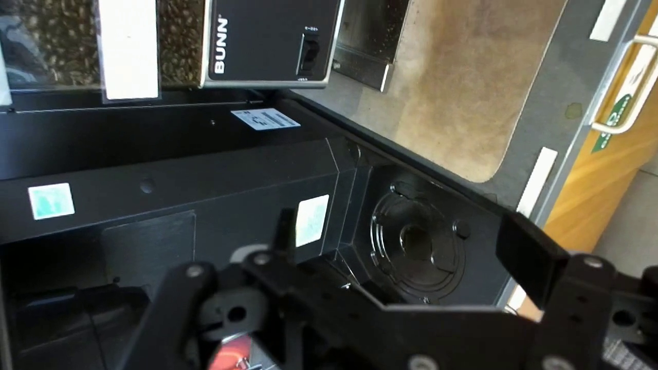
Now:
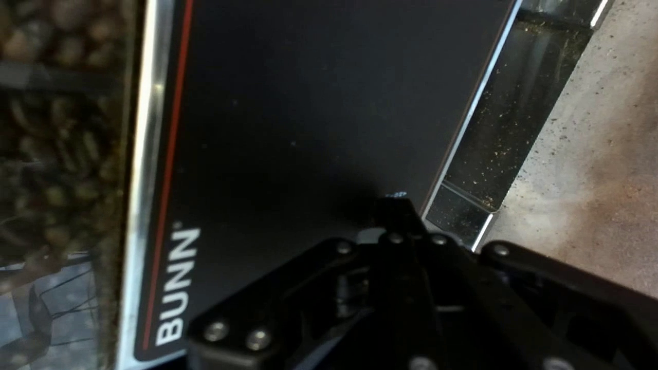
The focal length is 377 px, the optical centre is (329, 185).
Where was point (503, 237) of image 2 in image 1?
[397, 80]
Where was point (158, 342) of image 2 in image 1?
[215, 71]
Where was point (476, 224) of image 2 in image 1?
[381, 74]
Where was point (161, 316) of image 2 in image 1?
[216, 57]
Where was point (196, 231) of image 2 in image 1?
[225, 20]
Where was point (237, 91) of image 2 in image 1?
out of view
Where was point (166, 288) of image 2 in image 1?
[217, 44]
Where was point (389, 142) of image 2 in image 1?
out of view
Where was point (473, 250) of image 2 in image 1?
[381, 91]
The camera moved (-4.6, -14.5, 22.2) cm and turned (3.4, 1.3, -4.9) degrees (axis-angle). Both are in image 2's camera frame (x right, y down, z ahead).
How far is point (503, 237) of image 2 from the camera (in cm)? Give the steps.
Same point in image 1: (397, 80)
Lens distortion: small
Without the rotation = (397, 80) rotated by (-3.4, -1.3, 4.9) degrees = (395, 110)
Disparity in y = 110 - 237 = -127 px
Pixels from centre = 110 - 185 = -75 px
Depth = (focal length * move down - pixels from centre * move ahead) / disparity = (377 * (-14.5) - (-75) * 22.2) / (-127) = (-5466.5 - (-1665)) / (-127) = -3801.5 / (-127) = 29.9 cm
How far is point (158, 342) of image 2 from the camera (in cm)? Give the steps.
Same point in image 1: (215, 71)
Lens distortion: small
Without the rotation = (215, 71) rotated by (-3.4, -1.3, 4.9) degrees = (217, 85)
Disparity in y = 85 - 342 = -257 px
Pixels from centre = 85 - 185 = -100 px
Depth = (focal length * move down - pixels from centre * move ahead) / disparity = (377 * (-14.5) - (-100) * 22.2) / (-257) = (-5466.5 - (-2220)) / (-257) = -3246.5 / (-257) = 12.6 cm
